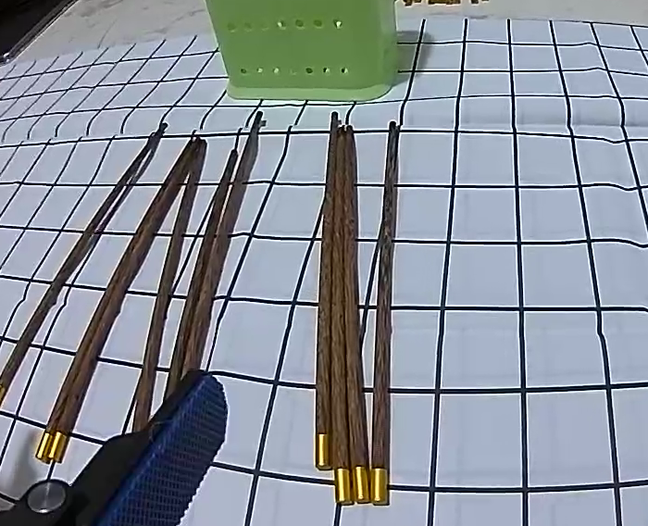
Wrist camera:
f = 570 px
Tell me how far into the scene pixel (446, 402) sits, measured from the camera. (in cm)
25.5 centimeters.

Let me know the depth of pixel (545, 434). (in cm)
23.2 centimeters.

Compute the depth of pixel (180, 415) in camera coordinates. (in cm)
10.0 centimeters.

